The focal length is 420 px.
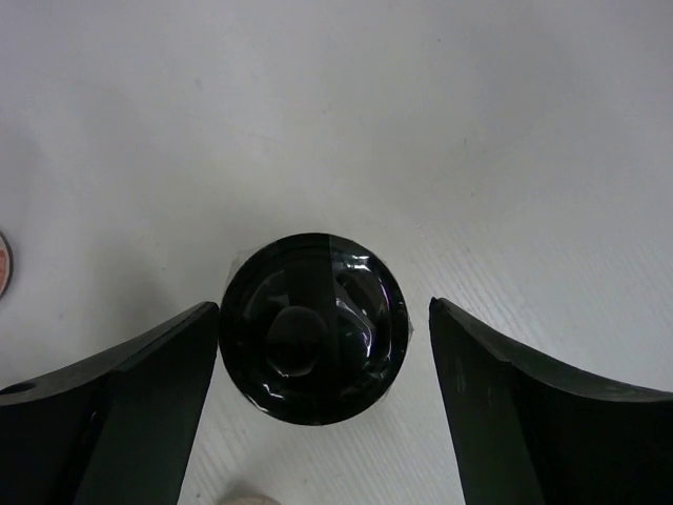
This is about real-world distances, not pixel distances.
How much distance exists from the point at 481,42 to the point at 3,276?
1.033 ft

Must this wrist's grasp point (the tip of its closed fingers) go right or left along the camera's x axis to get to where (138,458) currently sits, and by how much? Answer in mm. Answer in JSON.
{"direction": "left", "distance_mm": 38}

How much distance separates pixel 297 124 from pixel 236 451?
19.4cm

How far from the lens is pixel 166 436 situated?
104mm

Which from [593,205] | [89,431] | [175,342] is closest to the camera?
[89,431]

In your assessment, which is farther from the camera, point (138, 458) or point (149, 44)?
point (149, 44)

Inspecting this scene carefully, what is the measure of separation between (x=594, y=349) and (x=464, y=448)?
164mm

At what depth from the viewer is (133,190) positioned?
251 mm

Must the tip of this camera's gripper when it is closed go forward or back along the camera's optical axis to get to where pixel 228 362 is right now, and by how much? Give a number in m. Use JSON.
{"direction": "back", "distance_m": 0.020}

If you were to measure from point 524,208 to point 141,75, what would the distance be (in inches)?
9.67

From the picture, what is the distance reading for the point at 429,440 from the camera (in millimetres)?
232

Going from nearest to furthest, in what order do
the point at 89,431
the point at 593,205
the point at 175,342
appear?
the point at 89,431
the point at 175,342
the point at 593,205

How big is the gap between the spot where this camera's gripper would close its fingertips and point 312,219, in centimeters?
10.4

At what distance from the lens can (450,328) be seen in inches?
4.81

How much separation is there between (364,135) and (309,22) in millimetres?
79

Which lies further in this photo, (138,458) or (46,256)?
(46,256)

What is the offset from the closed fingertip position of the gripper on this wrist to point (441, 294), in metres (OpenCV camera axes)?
(0.064, 0.003, 0.089)

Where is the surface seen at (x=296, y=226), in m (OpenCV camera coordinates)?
(-0.025, -0.017, 0.244)

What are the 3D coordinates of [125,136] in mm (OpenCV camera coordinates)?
(-131, -73, 253)

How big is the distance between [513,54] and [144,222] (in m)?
0.243

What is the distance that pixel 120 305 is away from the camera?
0.807ft

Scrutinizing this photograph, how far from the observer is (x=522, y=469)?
0.075 metres

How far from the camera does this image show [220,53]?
0.255m

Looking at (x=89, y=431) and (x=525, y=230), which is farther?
(x=525, y=230)

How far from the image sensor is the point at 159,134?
0.828ft

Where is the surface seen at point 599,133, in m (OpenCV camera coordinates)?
(0.153, -0.072, 0.241)

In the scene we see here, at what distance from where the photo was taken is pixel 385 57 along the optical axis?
250 millimetres
